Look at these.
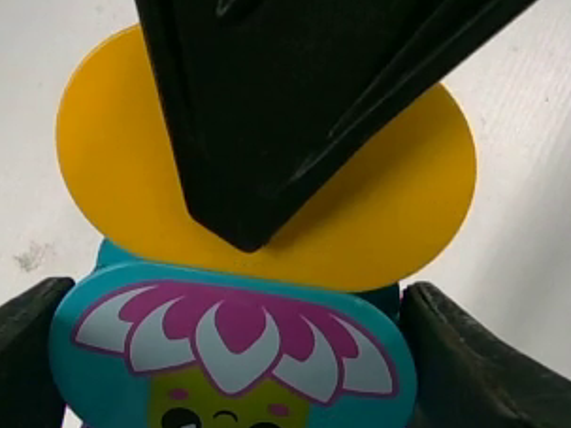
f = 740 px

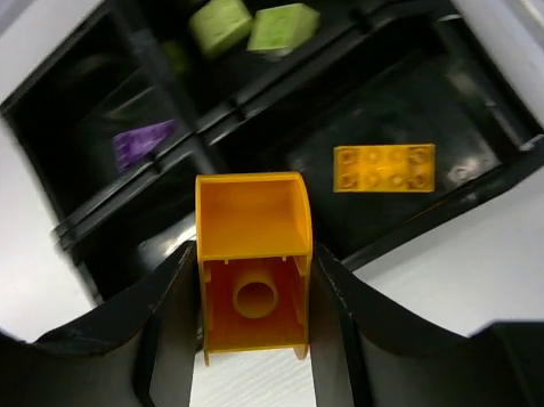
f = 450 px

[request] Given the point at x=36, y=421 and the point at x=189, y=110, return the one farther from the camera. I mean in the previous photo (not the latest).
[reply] point at x=36, y=421
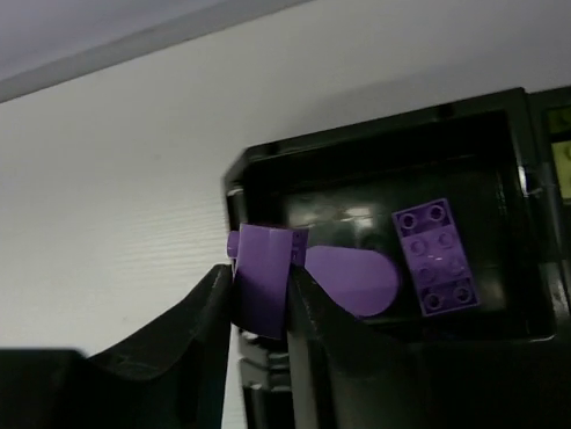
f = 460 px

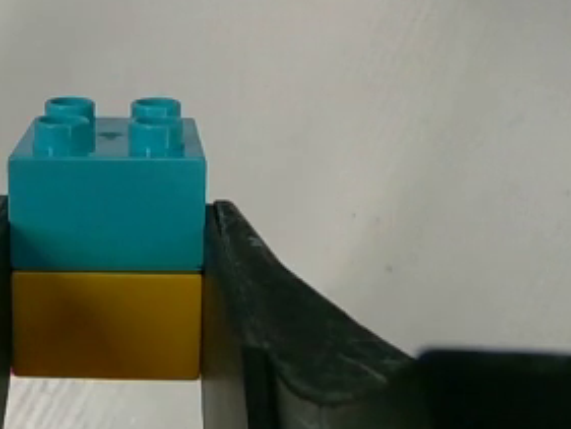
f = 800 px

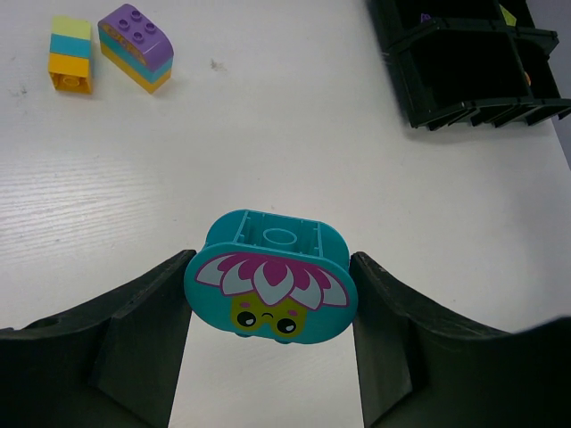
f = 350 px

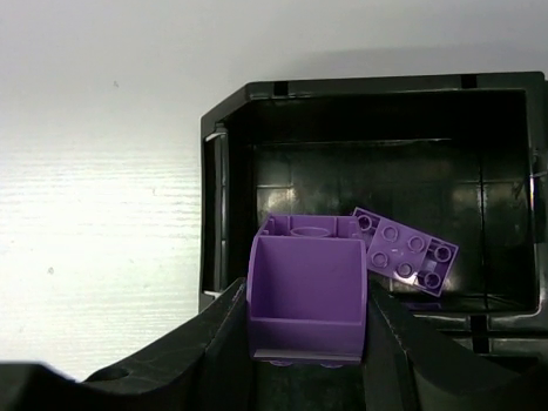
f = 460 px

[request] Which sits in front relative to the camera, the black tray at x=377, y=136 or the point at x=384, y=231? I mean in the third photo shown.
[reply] black tray at x=377, y=136
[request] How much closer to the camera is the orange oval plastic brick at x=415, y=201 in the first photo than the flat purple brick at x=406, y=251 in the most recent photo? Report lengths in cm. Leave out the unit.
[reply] 14.6
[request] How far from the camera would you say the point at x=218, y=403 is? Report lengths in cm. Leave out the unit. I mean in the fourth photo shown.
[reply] 10.8
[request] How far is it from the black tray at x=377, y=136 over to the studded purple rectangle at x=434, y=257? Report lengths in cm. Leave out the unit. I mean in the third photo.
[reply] 8.1
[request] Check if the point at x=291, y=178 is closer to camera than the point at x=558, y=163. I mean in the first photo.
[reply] Yes
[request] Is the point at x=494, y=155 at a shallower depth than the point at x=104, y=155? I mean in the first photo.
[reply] No
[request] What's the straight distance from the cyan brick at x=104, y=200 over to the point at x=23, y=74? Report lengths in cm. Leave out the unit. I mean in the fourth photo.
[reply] 25.7
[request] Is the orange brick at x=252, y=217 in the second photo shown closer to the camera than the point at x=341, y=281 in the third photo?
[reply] Yes
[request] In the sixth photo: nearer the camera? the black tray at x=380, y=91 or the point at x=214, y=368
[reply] point at x=214, y=368
